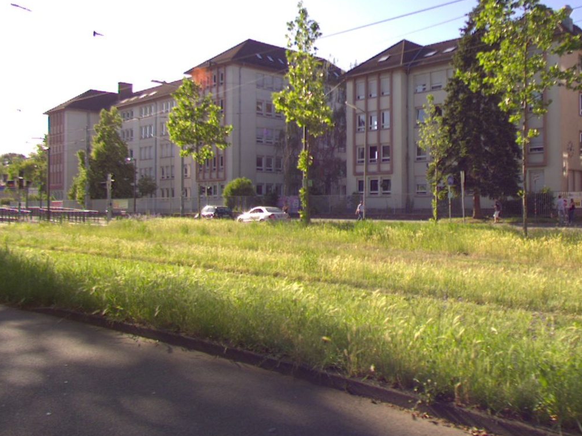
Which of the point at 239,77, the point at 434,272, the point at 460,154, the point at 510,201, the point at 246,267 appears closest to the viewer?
the point at 434,272

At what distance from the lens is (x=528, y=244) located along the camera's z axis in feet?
45.5

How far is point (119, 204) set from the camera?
76347 millimetres

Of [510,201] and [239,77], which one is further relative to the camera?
[239,77]

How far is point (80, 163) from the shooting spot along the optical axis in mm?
83889

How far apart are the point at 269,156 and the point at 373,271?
60.8 metres

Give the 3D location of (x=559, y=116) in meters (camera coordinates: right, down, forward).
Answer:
(20.91, -7.64, 42.20)

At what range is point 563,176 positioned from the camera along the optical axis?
4263 centimetres

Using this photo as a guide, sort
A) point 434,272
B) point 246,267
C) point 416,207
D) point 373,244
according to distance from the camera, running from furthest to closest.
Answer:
point 416,207
point 373,244
point 246,267
point 434,272

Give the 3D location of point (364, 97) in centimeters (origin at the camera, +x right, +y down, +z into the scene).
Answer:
(745, -1183, 5708)

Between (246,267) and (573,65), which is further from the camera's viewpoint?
(573,65)

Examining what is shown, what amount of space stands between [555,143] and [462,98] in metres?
10.1

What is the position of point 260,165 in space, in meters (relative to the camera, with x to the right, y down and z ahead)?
(-3.98, -7.02, 79.53)

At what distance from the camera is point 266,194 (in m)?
69.9

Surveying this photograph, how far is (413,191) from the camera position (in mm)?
54213

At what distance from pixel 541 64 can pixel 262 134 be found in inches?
2170

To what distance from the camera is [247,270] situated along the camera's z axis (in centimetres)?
1175

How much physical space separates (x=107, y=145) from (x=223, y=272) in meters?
76.2

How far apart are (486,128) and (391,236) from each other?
22762mm

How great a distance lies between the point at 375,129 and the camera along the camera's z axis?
187 ft

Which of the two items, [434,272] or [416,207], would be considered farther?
[416,207]

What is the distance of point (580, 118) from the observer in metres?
45.0

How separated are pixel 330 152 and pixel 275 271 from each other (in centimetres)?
5398
